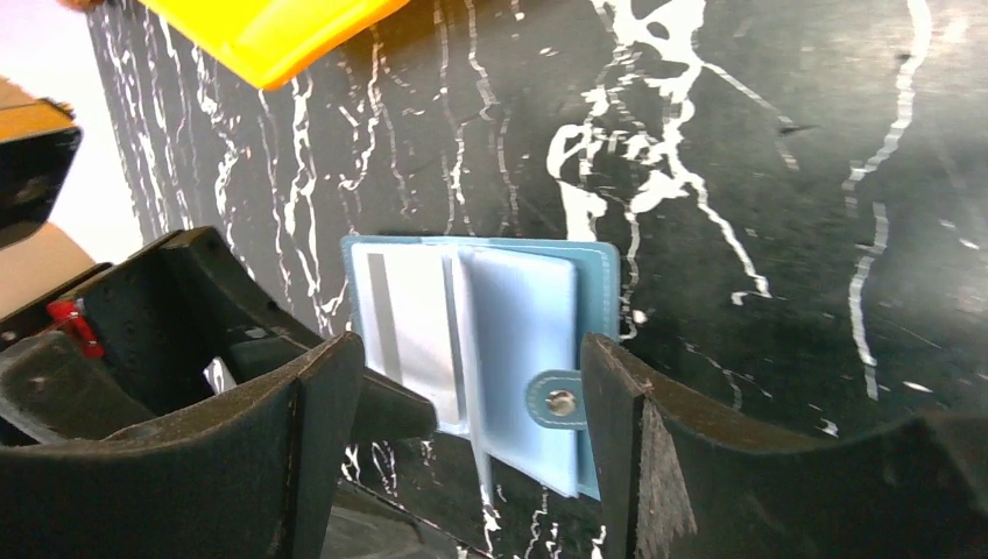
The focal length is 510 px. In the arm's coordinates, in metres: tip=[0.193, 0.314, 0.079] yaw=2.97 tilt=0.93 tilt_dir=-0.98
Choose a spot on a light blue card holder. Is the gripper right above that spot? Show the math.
Light blue card holder: pixel (478, 309)
Where the gripper would land: (574, 302)
Gap right in the picture ~ -0.049 m
Gap up in the picture ~ -0.012 m
Picture right, in the arm's axes = (cos(yaw), sin(yaw)) = (cos(2.97), sin(2.97)) = (-0.985, 0.171)
Picture up, in the arm's axes = (-sin(yaw), cos(yaw)) = (-0.171, -0.985)
Move = gap right * picture right + gap up * picture up = -0.049 * (-0.985, 0.171) + (-0.012) * (-0.171, -0.985) = (0.050, 0.003) m
Target = tip + move = (0.193, 0.314) + (0.050, 0.003) = (0.243, 0.317) m
Distance to move = sqrt(0.050**2 + 0.003**2) = 0.050 m
Lined up (within 0.02 m)? 0.050 >= 0.02, so no
